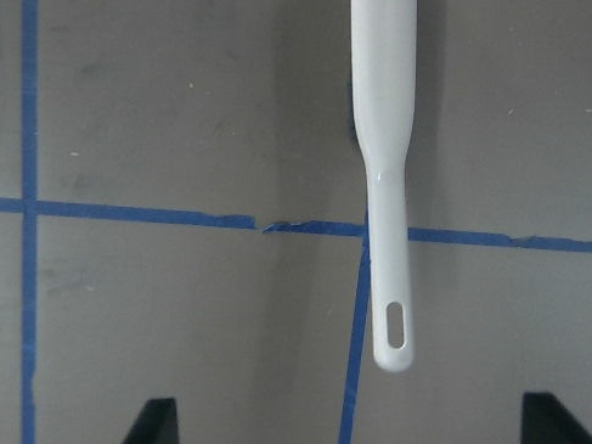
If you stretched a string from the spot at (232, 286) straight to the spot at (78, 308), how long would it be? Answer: 11.0 cm.
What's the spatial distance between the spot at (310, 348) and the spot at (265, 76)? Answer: 20.3 cm.
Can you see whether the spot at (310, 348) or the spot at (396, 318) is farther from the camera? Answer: The spot at (310, 348).
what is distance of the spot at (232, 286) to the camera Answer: 41.3 cm.
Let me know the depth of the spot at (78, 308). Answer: 40.7 cm.
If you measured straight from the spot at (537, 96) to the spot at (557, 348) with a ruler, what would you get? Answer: 19.9 cm.
